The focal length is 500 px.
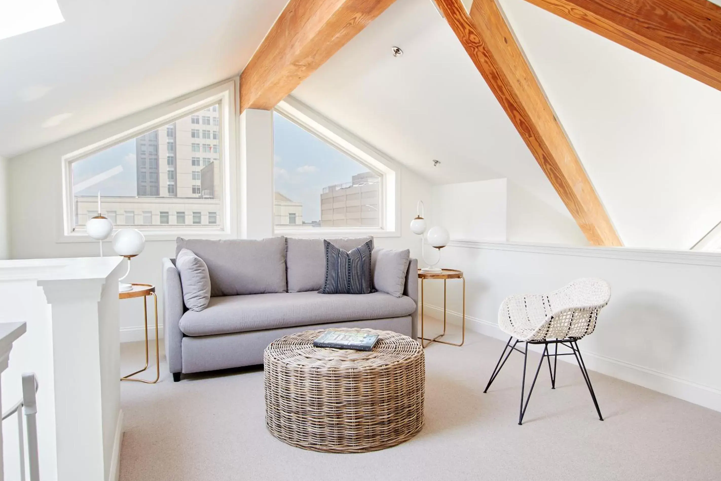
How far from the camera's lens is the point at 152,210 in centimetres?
452

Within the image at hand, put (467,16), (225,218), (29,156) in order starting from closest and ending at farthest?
(467,16), (29,156), (225,218)

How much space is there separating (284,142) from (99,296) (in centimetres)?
377

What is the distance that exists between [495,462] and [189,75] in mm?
3429

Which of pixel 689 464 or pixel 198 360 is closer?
pixel 689 464

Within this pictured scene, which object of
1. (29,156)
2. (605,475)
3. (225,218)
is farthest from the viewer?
(225,218)

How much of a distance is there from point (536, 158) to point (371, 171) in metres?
2.12

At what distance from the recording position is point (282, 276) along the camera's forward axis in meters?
3.97

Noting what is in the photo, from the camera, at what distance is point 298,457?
220 centimetres

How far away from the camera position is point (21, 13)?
203cm

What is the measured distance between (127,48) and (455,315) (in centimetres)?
355

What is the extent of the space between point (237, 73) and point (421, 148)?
6.04 feet

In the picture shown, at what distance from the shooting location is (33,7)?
204 centimetres

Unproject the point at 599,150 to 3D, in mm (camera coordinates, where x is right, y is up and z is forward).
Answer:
(1754, 661, 3638)

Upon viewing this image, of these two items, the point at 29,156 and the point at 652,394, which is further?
the point at 29,156

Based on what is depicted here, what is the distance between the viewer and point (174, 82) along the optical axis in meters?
3.85

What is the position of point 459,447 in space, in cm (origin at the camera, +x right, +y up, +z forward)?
(46, -95, 227)

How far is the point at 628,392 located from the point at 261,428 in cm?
218

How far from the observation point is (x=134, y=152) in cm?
442

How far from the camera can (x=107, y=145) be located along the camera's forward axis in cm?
431

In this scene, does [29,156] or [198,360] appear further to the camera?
[29,156]

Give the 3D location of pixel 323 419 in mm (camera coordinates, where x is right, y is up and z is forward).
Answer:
(-170, -814, 2258)

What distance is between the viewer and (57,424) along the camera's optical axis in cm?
146
